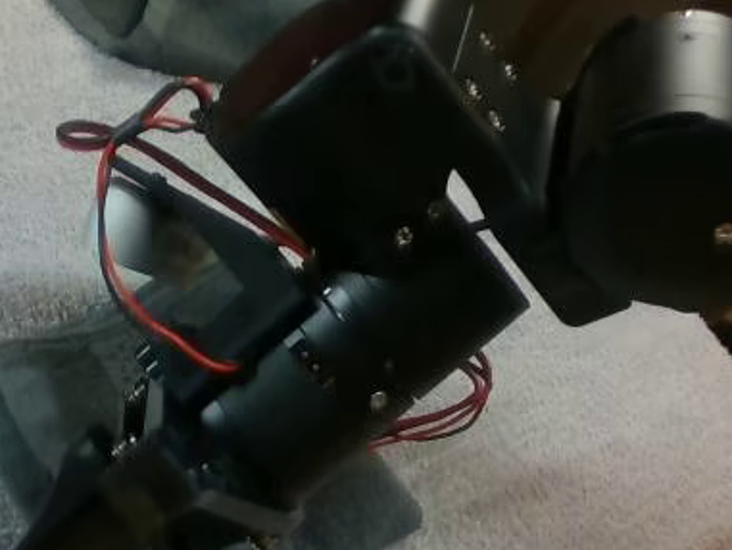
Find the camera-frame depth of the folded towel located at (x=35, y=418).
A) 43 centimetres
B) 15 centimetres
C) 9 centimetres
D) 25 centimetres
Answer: A) 43 centimetres
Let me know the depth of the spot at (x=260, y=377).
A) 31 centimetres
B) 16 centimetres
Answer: A) 31 centimetres
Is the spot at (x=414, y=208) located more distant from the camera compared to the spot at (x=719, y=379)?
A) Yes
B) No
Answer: B) No
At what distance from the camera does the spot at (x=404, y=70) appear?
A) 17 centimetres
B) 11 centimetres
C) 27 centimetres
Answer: C) 27 centimetres
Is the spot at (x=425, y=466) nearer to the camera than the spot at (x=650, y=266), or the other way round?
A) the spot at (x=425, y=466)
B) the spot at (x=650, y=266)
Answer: B) the spot at (x=650, y=266)
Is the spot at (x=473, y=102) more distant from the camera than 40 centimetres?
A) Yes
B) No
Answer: B) No
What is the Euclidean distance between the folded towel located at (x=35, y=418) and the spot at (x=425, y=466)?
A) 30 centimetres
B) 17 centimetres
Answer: B) 17 centimetres
